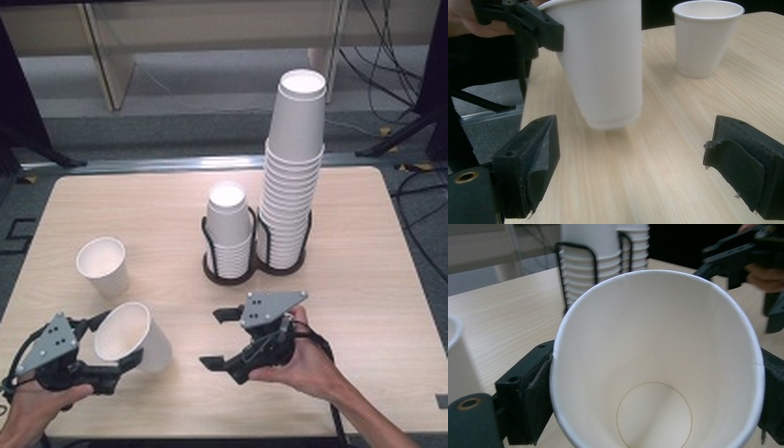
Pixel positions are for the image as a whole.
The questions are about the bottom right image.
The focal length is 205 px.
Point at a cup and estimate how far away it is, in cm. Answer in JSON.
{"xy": [653, 363], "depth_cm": 14.0}
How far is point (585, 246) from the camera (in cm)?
25.5
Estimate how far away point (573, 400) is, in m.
0.084
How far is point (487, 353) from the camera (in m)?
0.276
